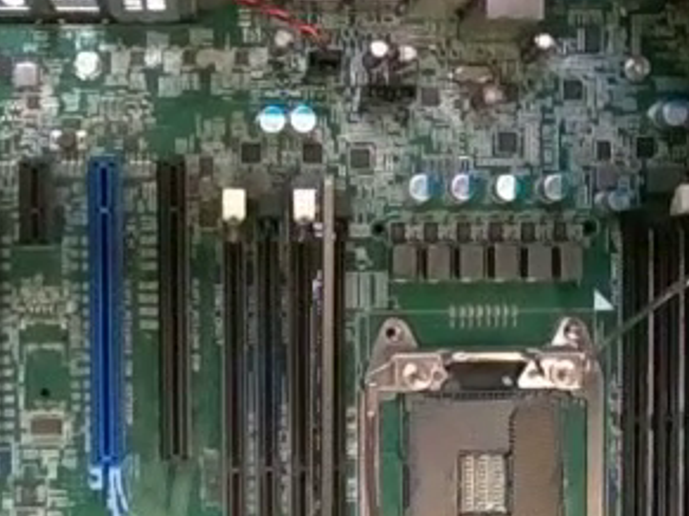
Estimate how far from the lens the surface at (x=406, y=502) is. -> Approximately 29 centimetres
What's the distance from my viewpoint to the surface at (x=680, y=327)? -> Approximately 30 centimetres
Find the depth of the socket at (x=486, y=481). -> Approximately 30 centimetres
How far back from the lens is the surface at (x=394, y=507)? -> Approximately 29 centimetres
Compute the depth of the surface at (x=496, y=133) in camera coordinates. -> Approximately 30 centimetres
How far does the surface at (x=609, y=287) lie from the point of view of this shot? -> Approximately 30 centimetres
